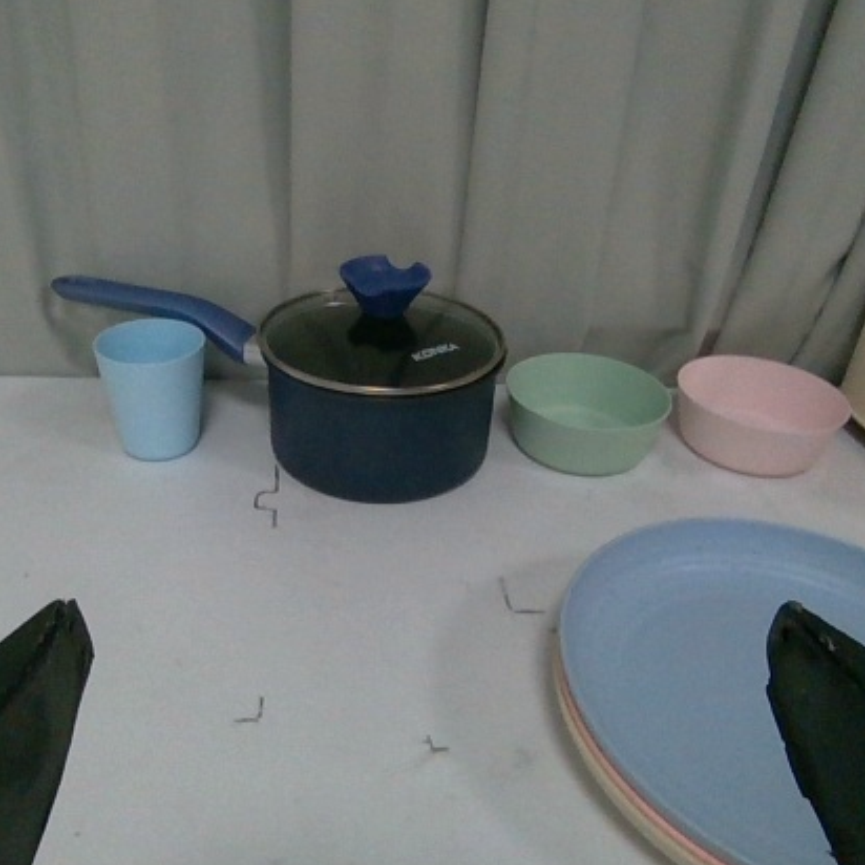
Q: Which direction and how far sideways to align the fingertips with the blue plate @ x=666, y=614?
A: right 172mm
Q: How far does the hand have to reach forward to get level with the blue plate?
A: 265mm
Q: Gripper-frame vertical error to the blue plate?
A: down 242mm
